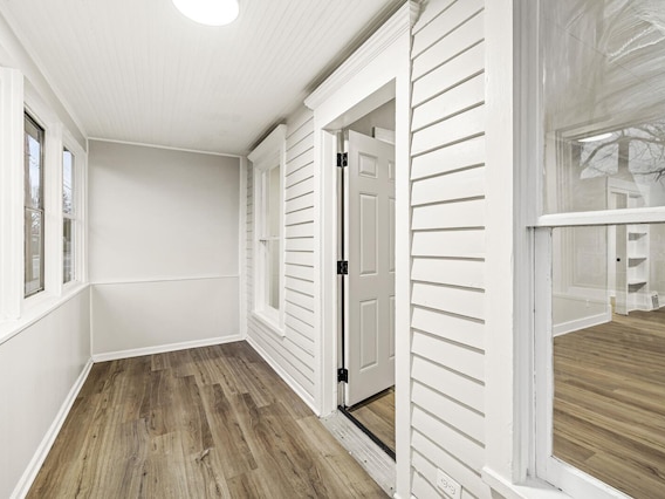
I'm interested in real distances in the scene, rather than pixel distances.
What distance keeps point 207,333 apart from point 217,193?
1.76 m

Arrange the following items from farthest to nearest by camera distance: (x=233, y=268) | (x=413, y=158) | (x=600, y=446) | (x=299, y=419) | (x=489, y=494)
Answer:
(x=233, y=268) → (x=299, y=419) → (x=413, y=158) → (x=489, y=494) → (x=600, y=446)

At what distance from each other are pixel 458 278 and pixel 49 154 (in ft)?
9.66

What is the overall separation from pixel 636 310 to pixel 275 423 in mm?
2221

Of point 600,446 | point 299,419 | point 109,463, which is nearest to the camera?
point 600,446

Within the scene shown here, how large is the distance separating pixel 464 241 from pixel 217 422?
7.07ft

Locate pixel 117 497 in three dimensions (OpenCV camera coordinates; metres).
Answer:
(-1.10, 1.27, 1.75)

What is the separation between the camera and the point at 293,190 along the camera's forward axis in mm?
3000

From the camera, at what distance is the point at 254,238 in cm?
414

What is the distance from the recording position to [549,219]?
1082 mm

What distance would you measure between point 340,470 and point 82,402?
2.23 m

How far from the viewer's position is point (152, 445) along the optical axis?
85.9 inches

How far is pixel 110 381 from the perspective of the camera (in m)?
3.21

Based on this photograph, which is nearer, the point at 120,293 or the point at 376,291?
the point at 376,291

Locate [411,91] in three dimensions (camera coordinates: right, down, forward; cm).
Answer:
(36, -73, 158)

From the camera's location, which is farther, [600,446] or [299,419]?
[299,419]

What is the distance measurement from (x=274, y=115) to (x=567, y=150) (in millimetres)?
2541

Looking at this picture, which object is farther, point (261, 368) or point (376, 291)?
point (261, 368)

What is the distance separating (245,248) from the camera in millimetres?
4480

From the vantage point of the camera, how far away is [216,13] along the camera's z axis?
5.33ft

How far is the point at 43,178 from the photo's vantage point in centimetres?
250

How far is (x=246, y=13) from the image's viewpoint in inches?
66.5

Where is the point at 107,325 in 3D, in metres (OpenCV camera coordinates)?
(-2.50, 0.84, 3.79)
